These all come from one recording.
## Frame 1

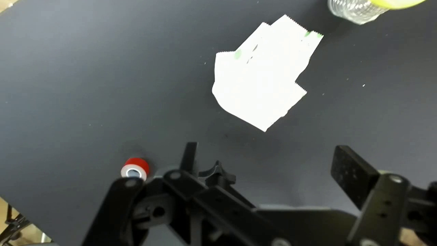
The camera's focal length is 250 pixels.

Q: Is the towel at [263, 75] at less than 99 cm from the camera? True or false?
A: true
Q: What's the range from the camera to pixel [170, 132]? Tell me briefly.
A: Its depth is about 49.3 cm.
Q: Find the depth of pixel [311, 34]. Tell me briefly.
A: Somewhere near 39.7 cm.
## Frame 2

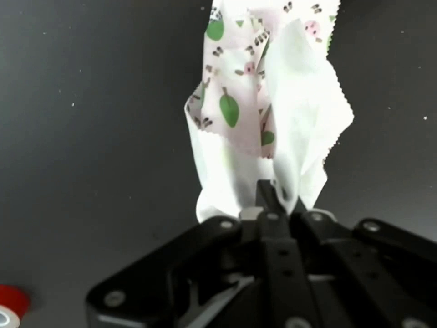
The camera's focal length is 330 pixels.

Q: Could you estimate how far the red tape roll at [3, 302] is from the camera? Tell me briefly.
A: Looks like 35.6 cm.
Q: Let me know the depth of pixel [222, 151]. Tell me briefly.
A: 17.5 cm or so.
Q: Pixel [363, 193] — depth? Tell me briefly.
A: Estimated at 31.3 cm.
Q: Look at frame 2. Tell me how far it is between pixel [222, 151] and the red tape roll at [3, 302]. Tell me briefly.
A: It's about 33.3 cm.
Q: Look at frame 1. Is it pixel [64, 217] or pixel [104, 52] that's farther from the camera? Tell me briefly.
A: Farther: pixel [64, 217]
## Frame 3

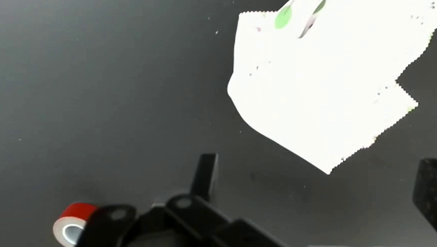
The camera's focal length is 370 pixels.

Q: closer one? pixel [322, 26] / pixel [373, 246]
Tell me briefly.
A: Pixel [322, 26] is in front.
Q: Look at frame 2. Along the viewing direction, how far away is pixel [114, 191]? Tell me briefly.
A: Close to 30.4 cm.
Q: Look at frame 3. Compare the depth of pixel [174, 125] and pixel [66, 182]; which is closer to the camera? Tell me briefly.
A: Pretty sure it's pixel [174, 125].
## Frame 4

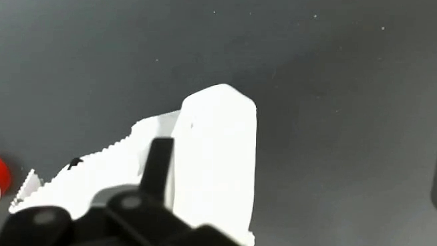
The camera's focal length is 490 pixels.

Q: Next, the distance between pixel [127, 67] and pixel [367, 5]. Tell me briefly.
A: Somewhere around 20.7 cm.
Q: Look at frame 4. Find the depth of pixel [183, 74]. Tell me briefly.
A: About 42.9 cm from the camera.
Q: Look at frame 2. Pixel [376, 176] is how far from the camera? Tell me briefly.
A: About 30.2 cm.
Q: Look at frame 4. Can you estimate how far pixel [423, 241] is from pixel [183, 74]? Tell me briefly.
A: Best guess: 30.5 cm.
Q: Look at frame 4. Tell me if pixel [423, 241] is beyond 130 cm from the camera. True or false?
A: false
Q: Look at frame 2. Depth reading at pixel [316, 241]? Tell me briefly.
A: 11.3 cm from the camera.
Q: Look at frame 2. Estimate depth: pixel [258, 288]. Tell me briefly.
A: Looks like 9.1 cm.
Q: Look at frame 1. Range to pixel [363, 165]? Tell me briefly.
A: I'd say 12.9 cm.
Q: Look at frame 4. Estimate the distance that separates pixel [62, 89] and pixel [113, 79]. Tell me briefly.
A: About 5.0 cm apart.
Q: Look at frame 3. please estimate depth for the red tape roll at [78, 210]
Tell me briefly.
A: The red tape roll at [78, 210] sits about 41.7 cm away.
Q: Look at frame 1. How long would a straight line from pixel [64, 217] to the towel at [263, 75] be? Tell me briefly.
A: Approximately 58.2 cm.
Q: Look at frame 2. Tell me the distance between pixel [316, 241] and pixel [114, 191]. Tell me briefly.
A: That's roughly 23.1 cm.
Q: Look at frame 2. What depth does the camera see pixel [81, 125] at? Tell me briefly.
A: Depth: 26.9 cm.
